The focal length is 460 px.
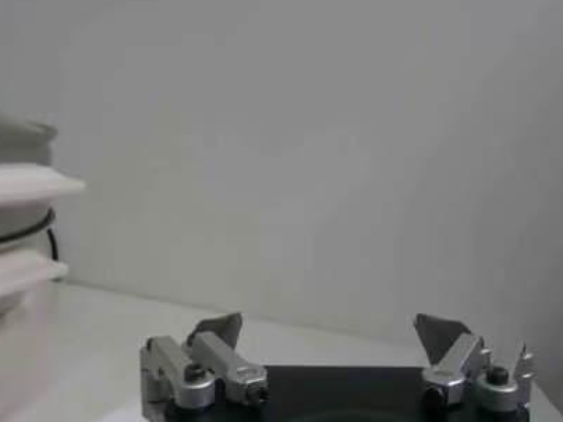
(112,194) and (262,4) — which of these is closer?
(262,4)

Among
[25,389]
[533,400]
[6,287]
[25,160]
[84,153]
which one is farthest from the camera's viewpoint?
[84,153]

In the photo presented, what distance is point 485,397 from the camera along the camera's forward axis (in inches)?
5.70

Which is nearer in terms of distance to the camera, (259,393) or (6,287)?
(259,393)

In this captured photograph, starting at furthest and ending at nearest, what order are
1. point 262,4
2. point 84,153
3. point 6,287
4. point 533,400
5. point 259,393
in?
point 84,153
point 262,4
point 533,400
point 6,287
point 259,393

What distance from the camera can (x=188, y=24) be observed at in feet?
1.893

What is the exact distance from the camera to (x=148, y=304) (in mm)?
621

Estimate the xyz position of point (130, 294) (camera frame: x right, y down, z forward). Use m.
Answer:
(-0.209, 0.116, 0.645)

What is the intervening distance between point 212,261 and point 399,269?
0.249 m

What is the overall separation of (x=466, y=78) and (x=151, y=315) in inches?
19.21

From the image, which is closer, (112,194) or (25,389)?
(25,389)

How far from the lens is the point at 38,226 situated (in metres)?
0.354

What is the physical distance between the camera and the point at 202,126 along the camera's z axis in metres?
0.593

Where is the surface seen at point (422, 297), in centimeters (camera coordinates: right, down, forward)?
(18.7, 11.4, 59.1)

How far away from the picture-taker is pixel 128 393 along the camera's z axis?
1.380 feet

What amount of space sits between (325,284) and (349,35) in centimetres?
31.6

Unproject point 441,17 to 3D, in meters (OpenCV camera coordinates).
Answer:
(0.189, -0.229, 0.529)

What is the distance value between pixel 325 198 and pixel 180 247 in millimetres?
207

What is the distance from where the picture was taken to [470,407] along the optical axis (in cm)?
14.5

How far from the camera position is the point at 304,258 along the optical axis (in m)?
0.603

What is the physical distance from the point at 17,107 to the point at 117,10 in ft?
0.623

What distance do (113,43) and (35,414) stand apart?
43.8 centimetres

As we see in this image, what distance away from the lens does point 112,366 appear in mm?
459
